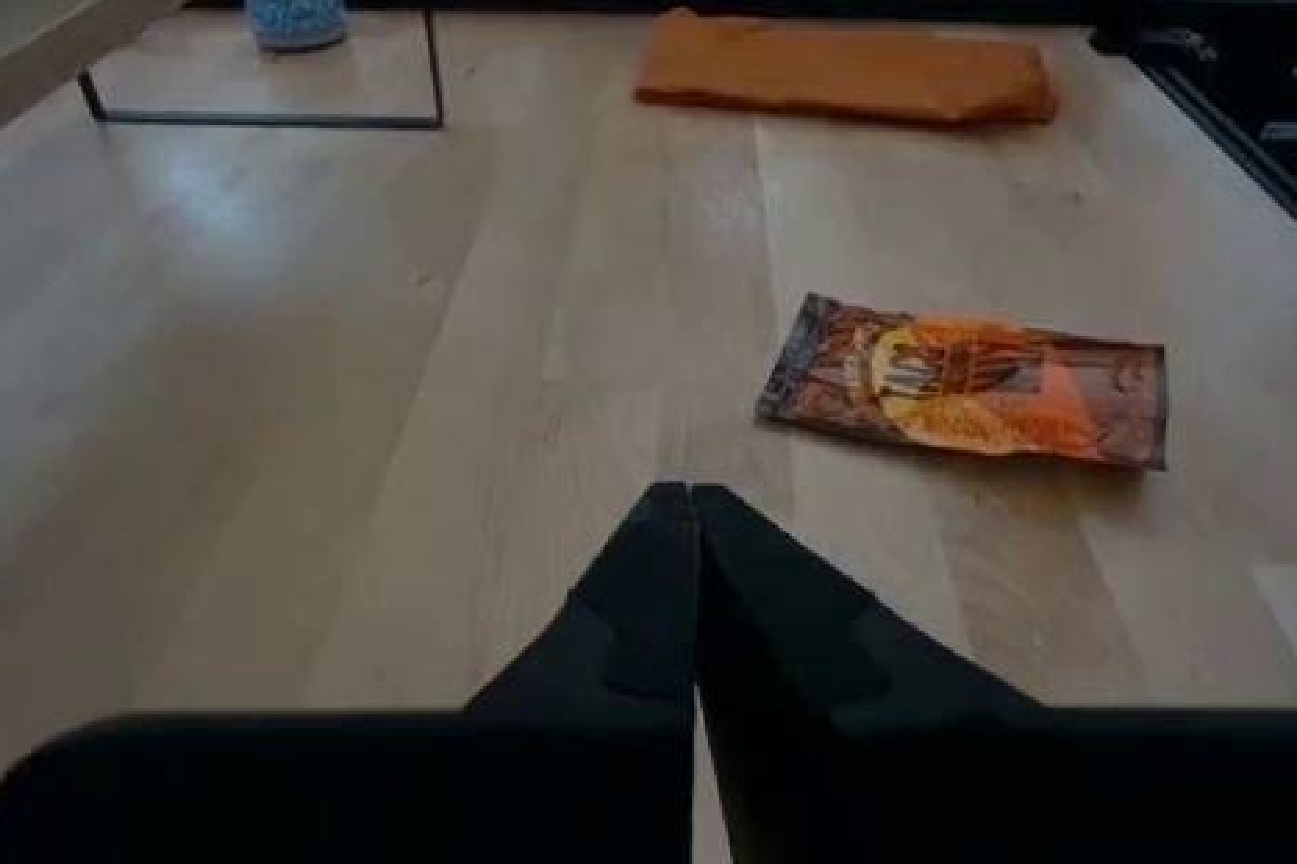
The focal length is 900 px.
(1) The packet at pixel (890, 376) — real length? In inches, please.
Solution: The longest side of the packet at pixel (890, 376) is approximately 4.8 inches.
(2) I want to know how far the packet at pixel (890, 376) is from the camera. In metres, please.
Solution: The range from the camera to the packet at pixel (890, 376) is 0.316 metres.
